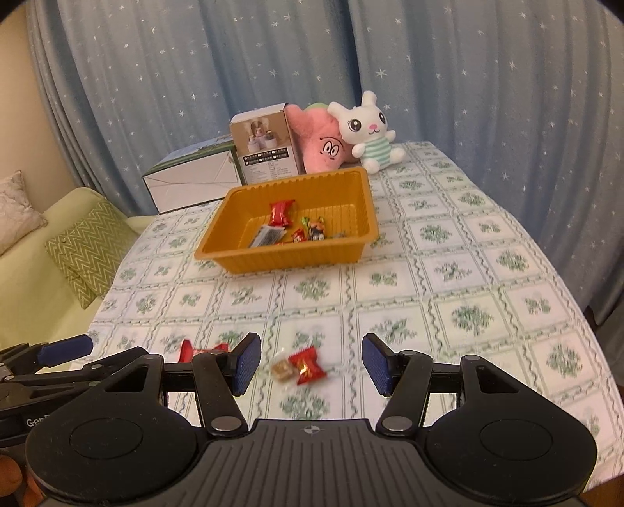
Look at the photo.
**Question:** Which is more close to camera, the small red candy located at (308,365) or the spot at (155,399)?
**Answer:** the spot at (155,399)

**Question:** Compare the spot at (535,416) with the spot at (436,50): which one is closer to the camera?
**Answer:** the spot at (535,416)

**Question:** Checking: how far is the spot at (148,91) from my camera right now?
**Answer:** 0.860 m

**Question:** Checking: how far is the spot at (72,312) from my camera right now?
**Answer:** 1.007 m

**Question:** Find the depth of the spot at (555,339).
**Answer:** 0.247 m

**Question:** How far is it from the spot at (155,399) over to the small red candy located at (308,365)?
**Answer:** 0.247 m

